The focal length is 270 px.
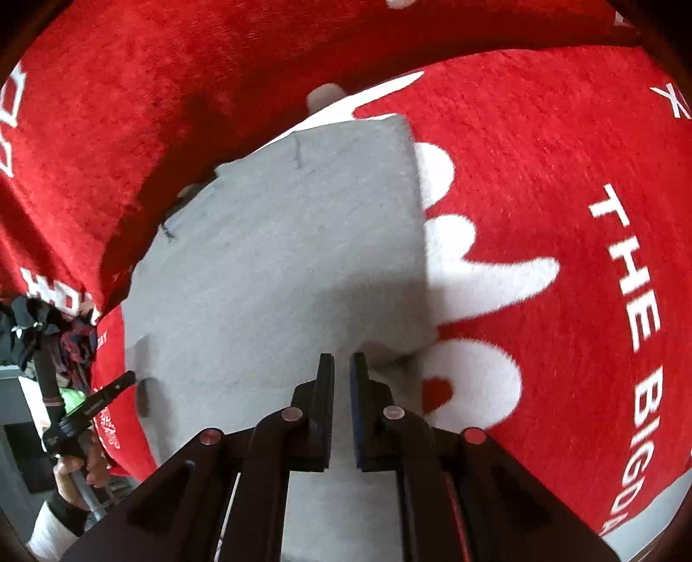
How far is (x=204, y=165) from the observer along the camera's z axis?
24.6cm

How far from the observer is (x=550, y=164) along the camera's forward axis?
0.123 meters

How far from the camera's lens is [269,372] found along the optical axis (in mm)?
191

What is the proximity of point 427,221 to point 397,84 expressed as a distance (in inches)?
5.72

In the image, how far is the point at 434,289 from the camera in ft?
0.495

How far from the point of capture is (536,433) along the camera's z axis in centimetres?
11.1

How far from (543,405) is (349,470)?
13.4 cm

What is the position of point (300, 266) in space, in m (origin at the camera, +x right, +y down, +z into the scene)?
(-0.030, -0.019, 0.190)

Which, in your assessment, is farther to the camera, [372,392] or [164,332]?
[164,332]

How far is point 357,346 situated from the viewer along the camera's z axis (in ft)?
0.525

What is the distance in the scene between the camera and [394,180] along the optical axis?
0.545 ft

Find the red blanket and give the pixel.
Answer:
(562, 151)

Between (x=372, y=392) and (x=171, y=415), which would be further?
(x=171, y=415)

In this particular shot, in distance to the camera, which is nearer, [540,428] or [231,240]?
[540,428]

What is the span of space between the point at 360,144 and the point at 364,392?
174 millimetres

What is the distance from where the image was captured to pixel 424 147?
165mm

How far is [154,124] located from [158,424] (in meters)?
0.365

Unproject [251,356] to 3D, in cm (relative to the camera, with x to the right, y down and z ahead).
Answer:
(-7.2, 5.1, 20.1)
